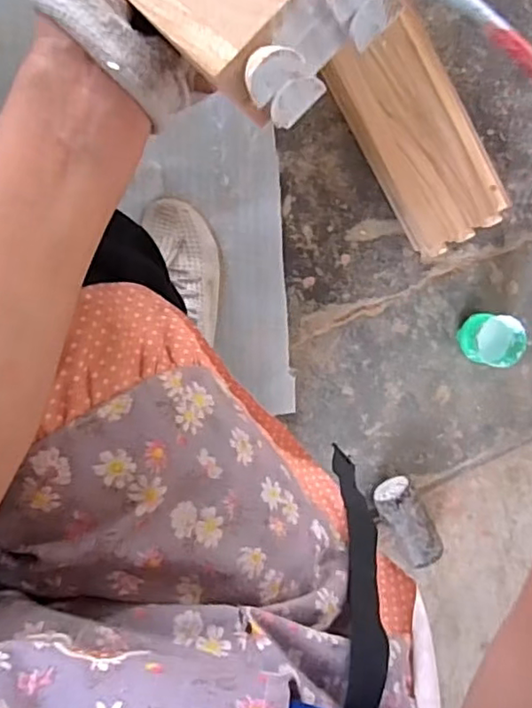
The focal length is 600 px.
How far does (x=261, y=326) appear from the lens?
73.8cm

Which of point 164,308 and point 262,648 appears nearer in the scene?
point 262,648

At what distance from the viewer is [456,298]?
2.518ft

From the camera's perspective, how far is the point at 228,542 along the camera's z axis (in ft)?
1.13

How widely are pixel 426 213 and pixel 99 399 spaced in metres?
0.52

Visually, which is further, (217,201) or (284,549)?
(217,201)

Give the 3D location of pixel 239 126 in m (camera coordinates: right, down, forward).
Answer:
(-0.032, -0.276, 0.704)

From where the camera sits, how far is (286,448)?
0.48 m

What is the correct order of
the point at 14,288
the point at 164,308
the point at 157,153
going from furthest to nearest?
1. the point at 157,153
2. the point at 164,308
3. the point at 14,288

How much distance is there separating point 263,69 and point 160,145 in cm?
53.7

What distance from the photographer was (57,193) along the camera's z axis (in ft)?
0.83

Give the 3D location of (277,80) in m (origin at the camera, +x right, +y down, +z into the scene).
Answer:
(0.004, -0.097, 0.204)

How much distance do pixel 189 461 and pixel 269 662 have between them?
11.0 centimetres

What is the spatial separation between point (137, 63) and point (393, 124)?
1.628 feet

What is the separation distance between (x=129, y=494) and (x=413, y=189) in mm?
530

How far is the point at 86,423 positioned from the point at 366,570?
0.734 ft

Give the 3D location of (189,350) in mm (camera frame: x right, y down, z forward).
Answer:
(-46, -3, 363)

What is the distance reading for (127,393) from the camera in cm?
32.1

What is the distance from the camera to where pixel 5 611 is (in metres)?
0.32

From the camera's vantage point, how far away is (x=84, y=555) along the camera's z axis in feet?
1.03

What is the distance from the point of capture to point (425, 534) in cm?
73.8

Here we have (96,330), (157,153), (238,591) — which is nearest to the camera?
(96,330)

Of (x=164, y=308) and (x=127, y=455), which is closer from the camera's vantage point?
(x=127, y=455)
